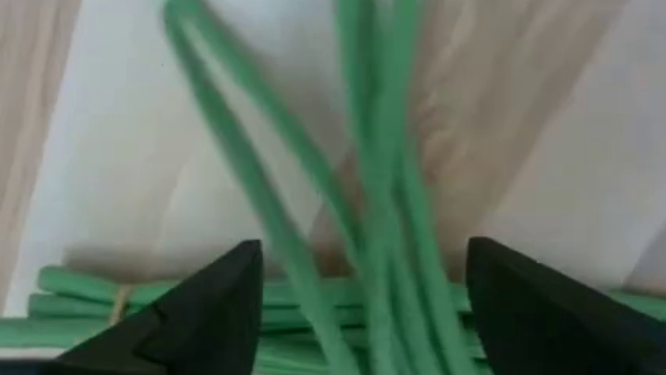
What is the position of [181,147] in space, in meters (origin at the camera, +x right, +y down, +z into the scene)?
(-0.047, -0.012, 0.153)

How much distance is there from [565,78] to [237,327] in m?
0.107

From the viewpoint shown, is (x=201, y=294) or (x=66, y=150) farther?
(x=66, y=150)

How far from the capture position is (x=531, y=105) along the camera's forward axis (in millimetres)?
138

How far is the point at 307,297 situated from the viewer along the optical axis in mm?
154

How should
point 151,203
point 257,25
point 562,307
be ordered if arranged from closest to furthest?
point 562,307
point 257,25
point 151,203

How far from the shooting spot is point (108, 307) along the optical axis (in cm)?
16.2

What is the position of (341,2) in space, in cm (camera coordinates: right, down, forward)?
(0.2, -4.9, 13.1)

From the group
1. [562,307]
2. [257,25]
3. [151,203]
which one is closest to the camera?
[562,307]

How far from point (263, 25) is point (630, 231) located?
120 millimetres

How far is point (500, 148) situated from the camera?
0.143 metres

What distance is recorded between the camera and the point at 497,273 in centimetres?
9.1

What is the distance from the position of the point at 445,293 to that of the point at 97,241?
114 millimetres

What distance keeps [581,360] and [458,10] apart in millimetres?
94

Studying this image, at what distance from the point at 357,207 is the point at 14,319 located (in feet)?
0.400

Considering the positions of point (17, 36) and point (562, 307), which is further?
point (17, 36)

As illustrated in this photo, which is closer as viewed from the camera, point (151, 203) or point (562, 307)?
point (562, 307)

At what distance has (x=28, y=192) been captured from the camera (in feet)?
0.536

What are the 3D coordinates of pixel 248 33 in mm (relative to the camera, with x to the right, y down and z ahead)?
(-24, -43, 139)

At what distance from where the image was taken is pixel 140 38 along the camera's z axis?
143mm

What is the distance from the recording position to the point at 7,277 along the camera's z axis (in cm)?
17.6

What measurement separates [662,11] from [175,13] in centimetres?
12.8

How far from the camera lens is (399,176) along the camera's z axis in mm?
144
